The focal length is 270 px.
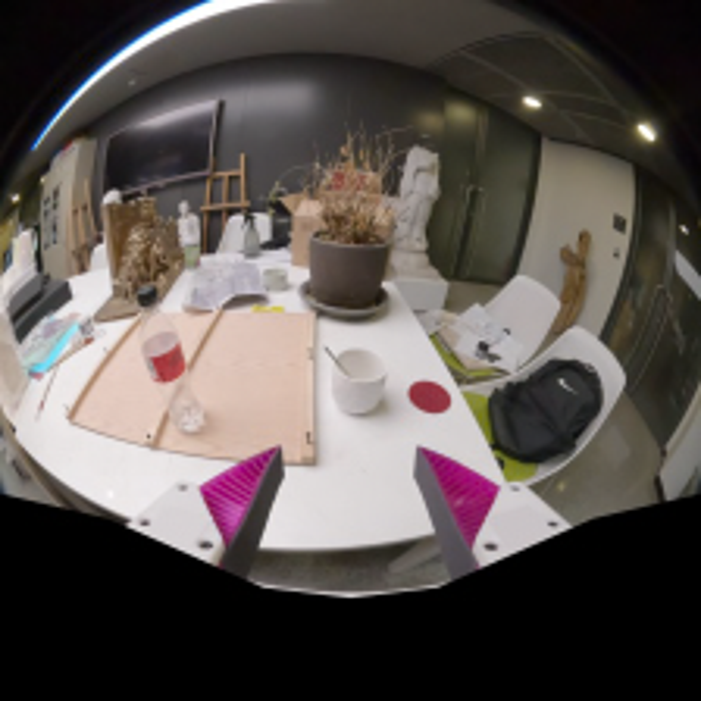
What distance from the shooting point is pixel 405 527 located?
0.307 m

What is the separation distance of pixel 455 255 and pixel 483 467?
11.000 feet

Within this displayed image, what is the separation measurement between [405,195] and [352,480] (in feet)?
7.834

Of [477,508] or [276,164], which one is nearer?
[477,508]

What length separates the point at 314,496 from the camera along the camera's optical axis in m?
0.339

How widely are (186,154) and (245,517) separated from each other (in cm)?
297.1

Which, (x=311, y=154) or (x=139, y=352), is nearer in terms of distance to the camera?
(x=139, y=352)

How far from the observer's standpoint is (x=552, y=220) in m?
2.616

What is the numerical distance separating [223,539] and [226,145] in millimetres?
2919

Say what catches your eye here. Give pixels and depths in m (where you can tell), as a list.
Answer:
- plastic bottle (164, 355): 0.295 m
- potted plant (348, 236): 0.679 m
- wooden board (195, 383)
- white mug (361, 380)

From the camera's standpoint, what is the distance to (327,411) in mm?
473

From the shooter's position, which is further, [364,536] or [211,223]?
[211,223]

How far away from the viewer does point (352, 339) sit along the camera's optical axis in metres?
0.670

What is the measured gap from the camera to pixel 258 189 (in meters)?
2.199

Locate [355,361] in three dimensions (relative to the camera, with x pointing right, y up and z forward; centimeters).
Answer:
(0.5, -2.2, 49.2)

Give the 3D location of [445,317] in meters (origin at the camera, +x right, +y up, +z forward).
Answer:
(0.503, 0.169, 1.405)

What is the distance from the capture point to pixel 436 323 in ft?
4.444

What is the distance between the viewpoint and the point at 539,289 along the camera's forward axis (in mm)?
1105
